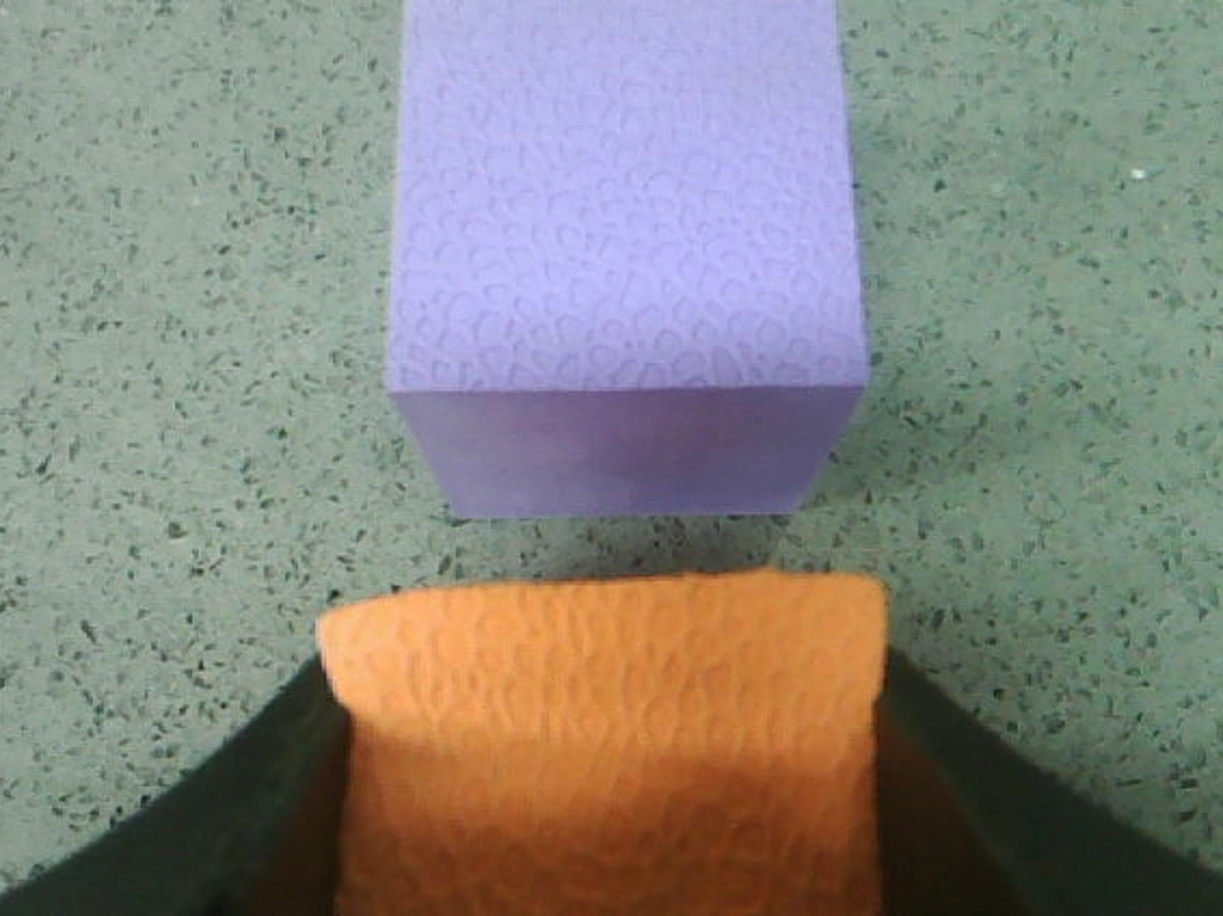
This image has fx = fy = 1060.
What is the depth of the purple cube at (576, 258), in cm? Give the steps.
Real size ≈ 5.9 cm
Opposite edges: (394, 258), (856, 258)
Size in the image = 856 − 394 = 462 px
Depth = focal length × real size / size in the image = 1060 × 5.9 / 462 = 13.5 cm
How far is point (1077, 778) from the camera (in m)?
0.171
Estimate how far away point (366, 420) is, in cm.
19.4
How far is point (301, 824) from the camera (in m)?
0.086
